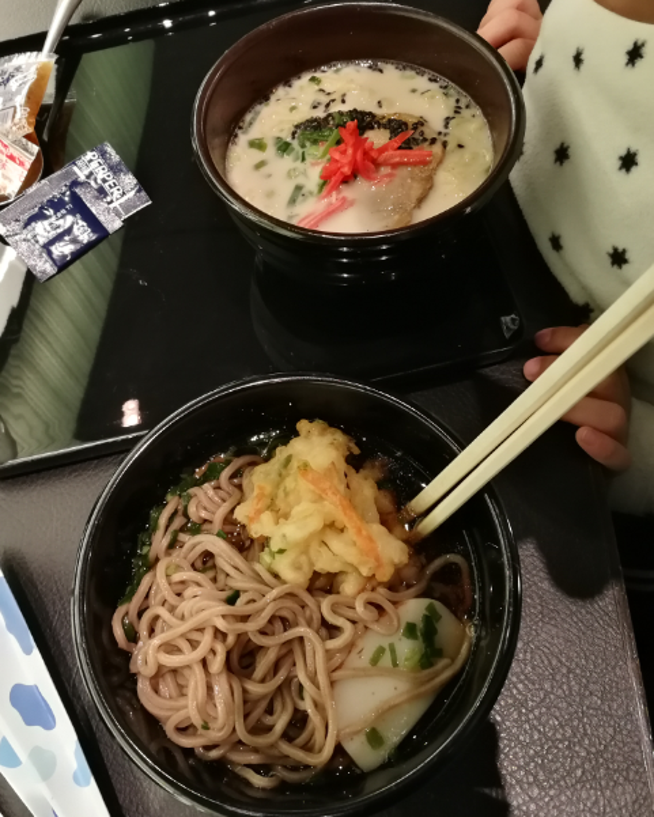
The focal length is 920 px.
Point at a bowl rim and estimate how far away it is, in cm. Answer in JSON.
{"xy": [414, 772], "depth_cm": 33.5}
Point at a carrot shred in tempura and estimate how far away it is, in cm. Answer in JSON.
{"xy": [344, 513], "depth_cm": 37.7}
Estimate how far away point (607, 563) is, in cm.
43.1
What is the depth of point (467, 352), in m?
0.484
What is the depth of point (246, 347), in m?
0.503
